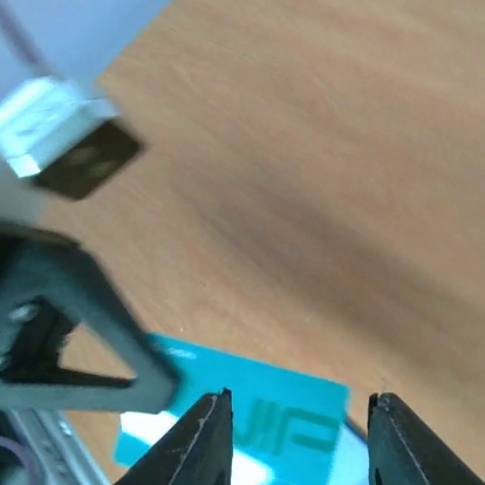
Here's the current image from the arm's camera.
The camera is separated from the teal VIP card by 7.0 inches.
